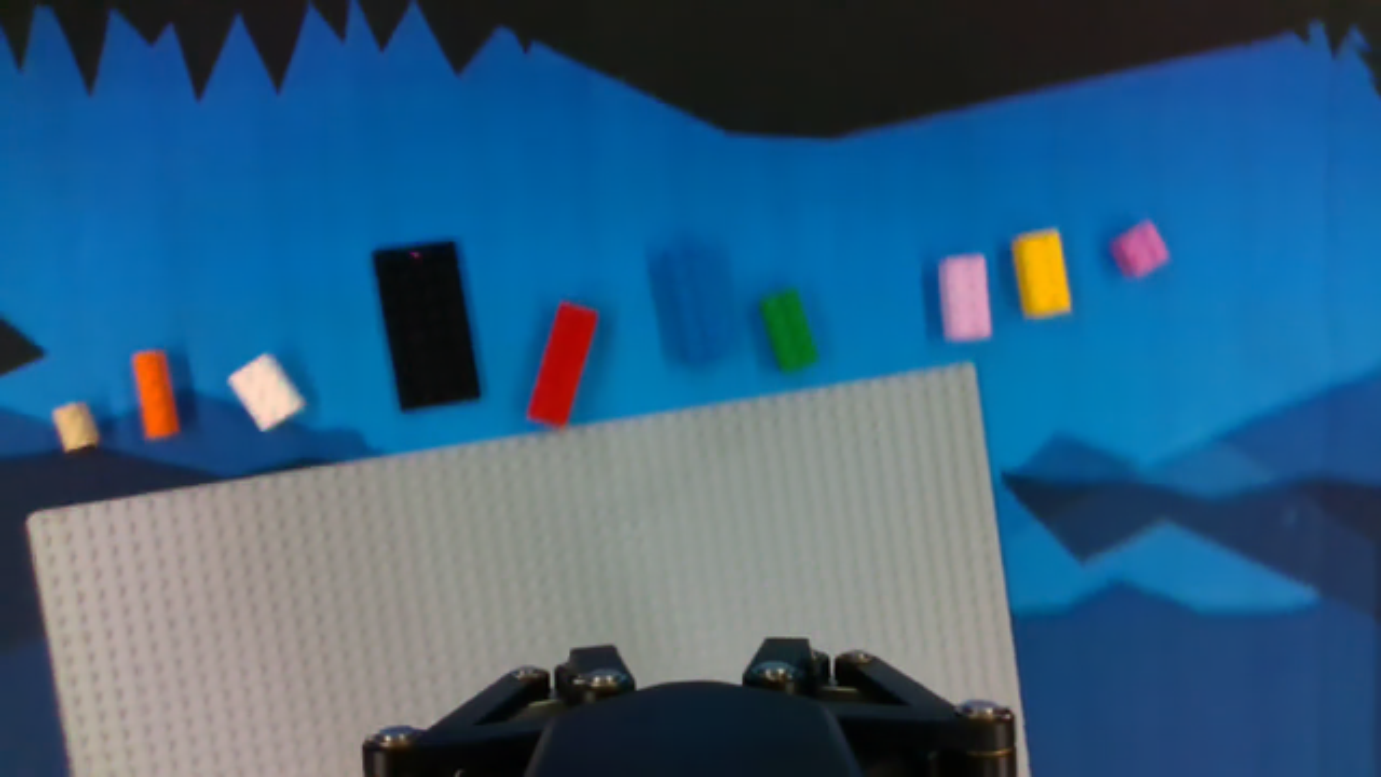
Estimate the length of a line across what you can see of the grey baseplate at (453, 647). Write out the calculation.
True size ≈ 38.4 cm
Endpoints: (62, 703), (1002, 569)
Size in the image = √((1002 − 62)² + (703 − 569)²) = 950 px
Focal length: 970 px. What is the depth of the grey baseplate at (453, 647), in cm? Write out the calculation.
Depth = focal length × true size / size in the image = 970 × 38.4 / 950 = 39.2 cm
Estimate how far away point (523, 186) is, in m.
0.393
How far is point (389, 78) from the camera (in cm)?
38.6
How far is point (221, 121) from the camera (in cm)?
38.1
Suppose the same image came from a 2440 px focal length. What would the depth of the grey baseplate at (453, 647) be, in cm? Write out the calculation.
Depth = focal length × true size / size in the image = 2440 × 38.4 / 950 = 98.6 cm
